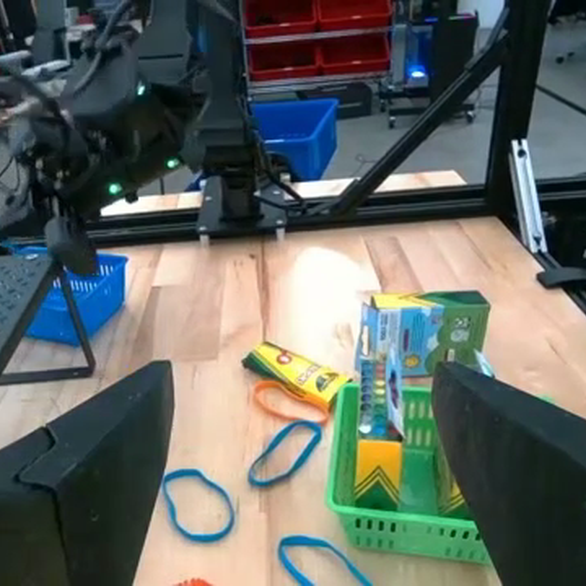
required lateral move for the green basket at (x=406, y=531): Right.
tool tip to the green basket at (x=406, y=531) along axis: 16.0cm.
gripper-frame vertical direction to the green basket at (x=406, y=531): Down.
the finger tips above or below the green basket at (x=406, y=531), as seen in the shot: Above.
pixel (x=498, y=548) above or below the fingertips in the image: Below.
